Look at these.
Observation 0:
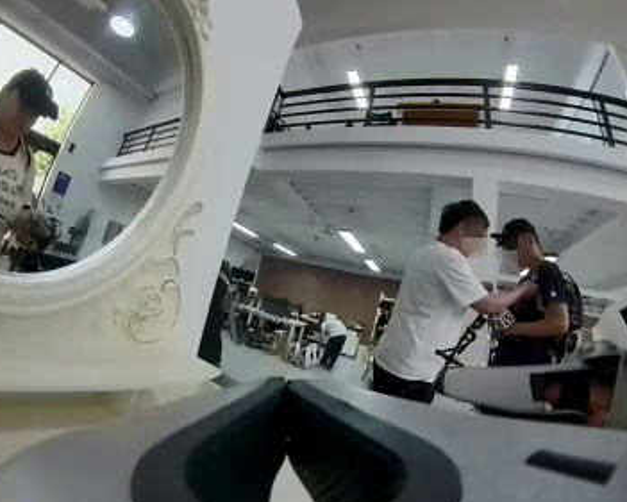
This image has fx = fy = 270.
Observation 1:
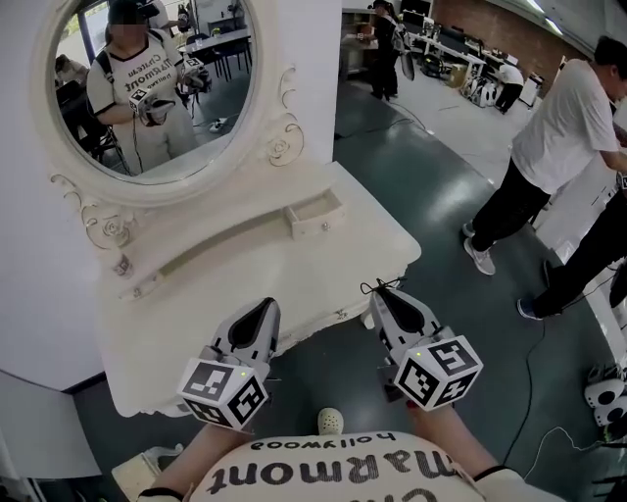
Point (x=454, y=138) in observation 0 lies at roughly 2220 millimeters from the camera.
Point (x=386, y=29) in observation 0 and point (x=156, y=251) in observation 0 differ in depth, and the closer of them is point (x=156, y=251) in observation 0.
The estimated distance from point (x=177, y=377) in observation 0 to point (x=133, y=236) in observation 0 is 256 millimeters.
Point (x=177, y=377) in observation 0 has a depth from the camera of 386 millimeters.
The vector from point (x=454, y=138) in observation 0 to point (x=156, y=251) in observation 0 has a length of 2583 millimeters.
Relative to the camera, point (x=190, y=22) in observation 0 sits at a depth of 401 millimeters.
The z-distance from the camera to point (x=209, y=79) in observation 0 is 476 millimeters.
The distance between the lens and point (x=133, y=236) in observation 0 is 408 millimeters.
